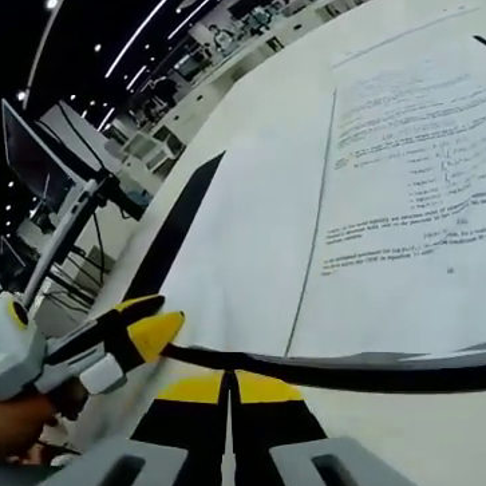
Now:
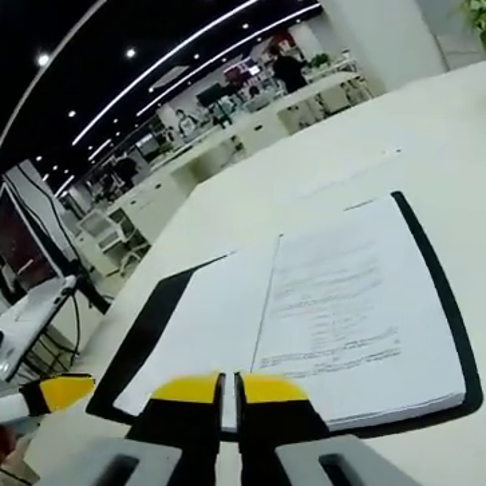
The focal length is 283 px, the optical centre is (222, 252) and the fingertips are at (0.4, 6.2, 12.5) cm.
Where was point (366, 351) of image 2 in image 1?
out of view
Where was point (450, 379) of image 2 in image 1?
out of view
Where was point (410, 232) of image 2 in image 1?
out of view
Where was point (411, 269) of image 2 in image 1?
out of view
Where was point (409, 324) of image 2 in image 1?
out of view
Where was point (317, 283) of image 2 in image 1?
[402, 121]
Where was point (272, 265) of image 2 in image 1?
[330, 118]
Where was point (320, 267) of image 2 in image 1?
[401, 104]
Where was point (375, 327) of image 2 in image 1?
out of view
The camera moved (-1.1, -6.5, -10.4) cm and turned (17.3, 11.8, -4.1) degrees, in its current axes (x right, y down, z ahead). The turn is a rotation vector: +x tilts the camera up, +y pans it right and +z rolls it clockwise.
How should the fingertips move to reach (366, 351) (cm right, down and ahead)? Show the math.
Same point in image 1: out of view, so can't triangulate
Estimated depth ≈ 19.7 cm
Right of the camera ≈ 11.6 cm
Down from the camera ≈ 8.0 cm
From the fingertips = (right, down, depth) − fingertips = (11.6, 8.0, 19.7) − (0.4, 6.2, 12.5) = (11.2, 1.8, 7.2) cm
Between the fingers? no
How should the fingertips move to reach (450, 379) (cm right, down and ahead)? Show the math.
Same point in image 1: out of view, so can't triangulate
Estimated depth ≈ 13.1 cm
Right of the camera ≈ 15.6 cm
Down from the camera ≈ 8.7 cm
From the fingertips = (right, down, depth) − fingertips = (15.6, 8.7, 13.1) − (0.4, 6.2, 12.5) = (15.2, 2.5, 0.6) cm
Between the fingers? no
